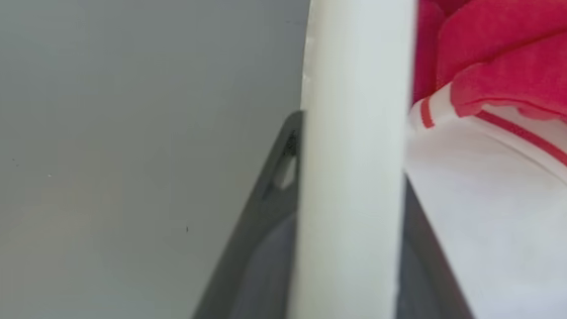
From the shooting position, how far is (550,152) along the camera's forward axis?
156mm

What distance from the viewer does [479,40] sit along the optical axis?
0.544ft

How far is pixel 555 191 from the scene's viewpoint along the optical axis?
0.159 m

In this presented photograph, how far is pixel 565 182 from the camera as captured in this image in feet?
0.519
